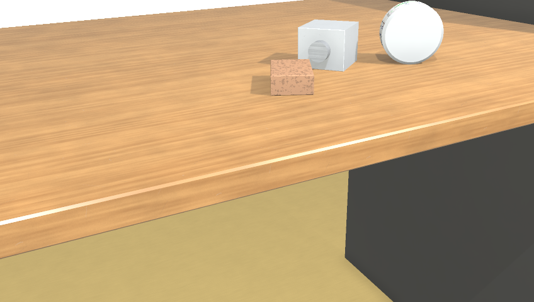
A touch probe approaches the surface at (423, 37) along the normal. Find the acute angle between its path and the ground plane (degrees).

~0 deg.

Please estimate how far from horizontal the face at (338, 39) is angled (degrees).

~90 deg.

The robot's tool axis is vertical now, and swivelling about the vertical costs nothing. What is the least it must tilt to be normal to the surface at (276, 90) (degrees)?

~90 deg.

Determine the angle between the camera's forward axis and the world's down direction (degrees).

~66 deg.

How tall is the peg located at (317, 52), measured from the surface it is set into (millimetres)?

~13 mm.

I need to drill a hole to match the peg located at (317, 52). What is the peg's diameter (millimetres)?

~28 mm.

